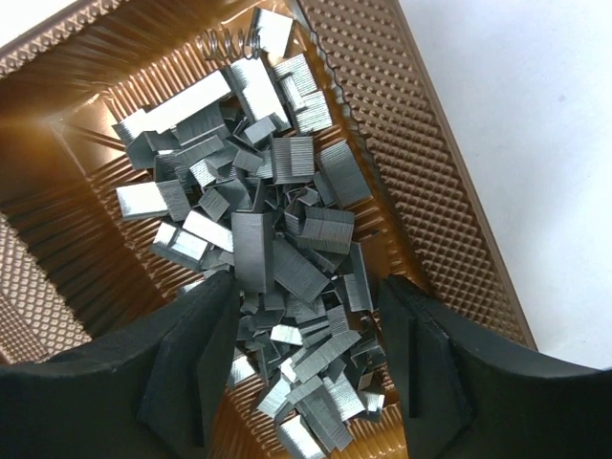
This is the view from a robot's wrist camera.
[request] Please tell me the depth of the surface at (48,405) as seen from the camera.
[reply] 4.8 cm
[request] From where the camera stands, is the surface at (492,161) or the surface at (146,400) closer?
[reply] the surface at (146,400)
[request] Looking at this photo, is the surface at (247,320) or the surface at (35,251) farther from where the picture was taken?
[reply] the surface at (247,320)
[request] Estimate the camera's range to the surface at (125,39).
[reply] 12.0 cm
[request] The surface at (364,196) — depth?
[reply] 14.4 cm
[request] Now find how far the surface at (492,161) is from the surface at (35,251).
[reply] 15.2 cm
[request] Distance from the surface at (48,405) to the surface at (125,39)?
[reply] 10.7 cm
